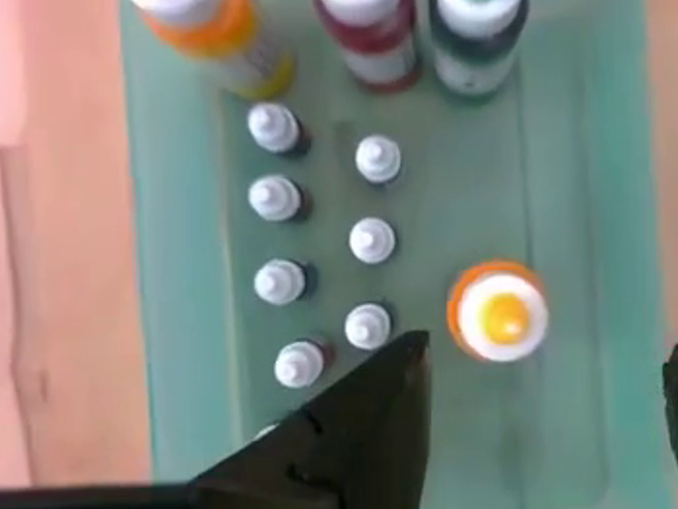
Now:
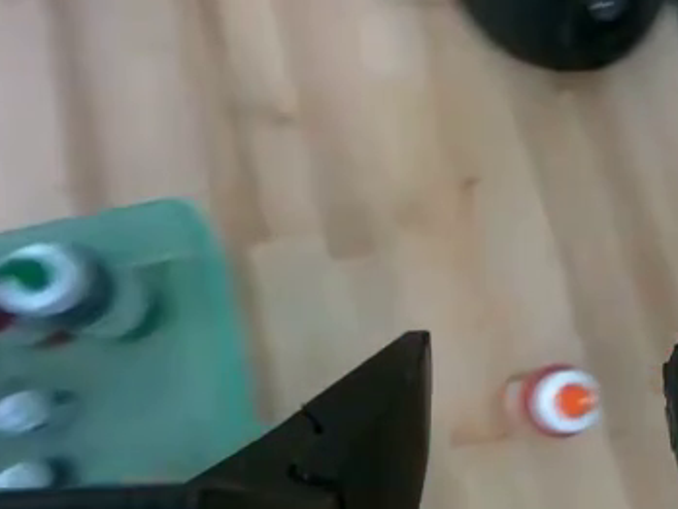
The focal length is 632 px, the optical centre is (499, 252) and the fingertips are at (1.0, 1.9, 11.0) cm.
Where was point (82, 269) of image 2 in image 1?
out of view
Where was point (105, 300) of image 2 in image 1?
[511, 38]
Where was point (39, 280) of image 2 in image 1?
out of view
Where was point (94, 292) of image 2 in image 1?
[512, 23]
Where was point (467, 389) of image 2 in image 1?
out of view
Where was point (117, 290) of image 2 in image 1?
[521, 30]
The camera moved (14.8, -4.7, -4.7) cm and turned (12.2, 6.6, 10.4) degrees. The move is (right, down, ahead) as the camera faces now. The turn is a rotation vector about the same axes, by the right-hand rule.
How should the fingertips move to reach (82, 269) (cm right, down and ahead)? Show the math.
Same point in image 1: out of view, so can't triangulate
Depth ≈ 26.4 cm
Right of the camera ≈ -17.6 cm
Down from the camera ≈ 0.7 cm
Offset = (right, down, depth) - fingertips = (-17.6, 0.7, 26.4) - (1.0, 1.9, 11.0) = (-18.6, -1.2, 15.4) cm
Between the fingers? no
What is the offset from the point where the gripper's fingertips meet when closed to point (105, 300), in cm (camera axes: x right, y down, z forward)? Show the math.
Same point in image 1: (511, 38)
Lens distortion: small
Without the rotation = (511, 38) rotated by (-12.2, -6.6, -10.4) degrees = (414, 186)
Parallax in x = 414 - 105 = 309 px
Pixels from centre = 414 - 499 = -85 px
Depth = (focal length · move right - pixels from centre · move ahead) / parallax = (632 · 14.8 - (-85) · (-4.7)) / 309 = (9353.6 - 399.5) / 309 = 8954.1 / 309 = 29.0 cm
Right of the camera ≈ -18.3 cm
Down from the camera ≈ 2.2 cm
Offset = (right, down, depth) - fingertips = (-18.3, 2.2, 29.0) - (1.0, 1.9, 11.0) = (-19.3, 0.3, 18.0) cm
Between the fingers? no
